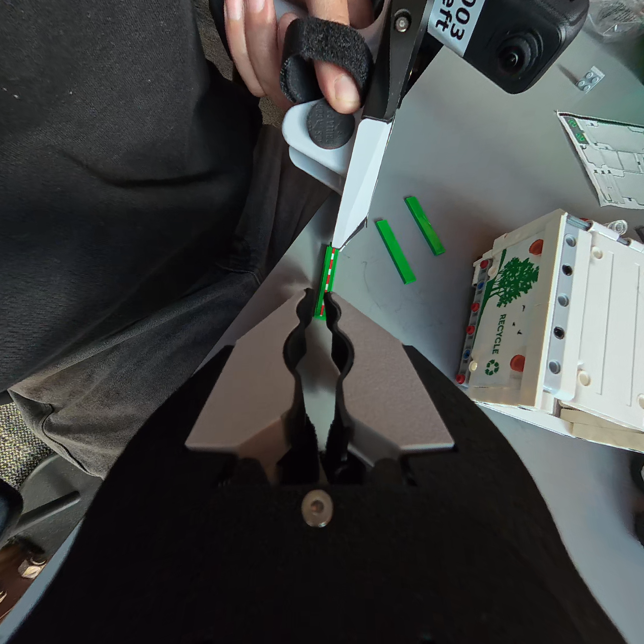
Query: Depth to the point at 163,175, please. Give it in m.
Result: 0.182 meters
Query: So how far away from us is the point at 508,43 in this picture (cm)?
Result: 15.8 centimeters
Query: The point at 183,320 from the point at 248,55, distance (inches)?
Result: 8.8 inches
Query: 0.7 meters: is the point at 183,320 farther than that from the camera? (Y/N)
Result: N
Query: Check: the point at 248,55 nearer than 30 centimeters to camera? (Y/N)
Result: Y
